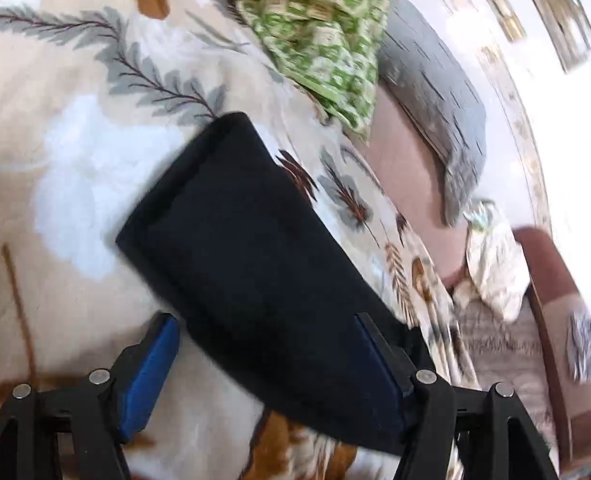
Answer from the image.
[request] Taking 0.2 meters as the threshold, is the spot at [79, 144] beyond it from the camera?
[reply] no
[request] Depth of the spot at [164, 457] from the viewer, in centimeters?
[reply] 8.3 centimeters
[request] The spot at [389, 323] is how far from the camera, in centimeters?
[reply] 27.1 centimeters
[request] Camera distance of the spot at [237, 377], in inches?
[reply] 5.1 inches
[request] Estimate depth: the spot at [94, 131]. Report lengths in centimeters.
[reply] 10.6 centimeters
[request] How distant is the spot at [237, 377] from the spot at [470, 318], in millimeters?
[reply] 917 millimeters
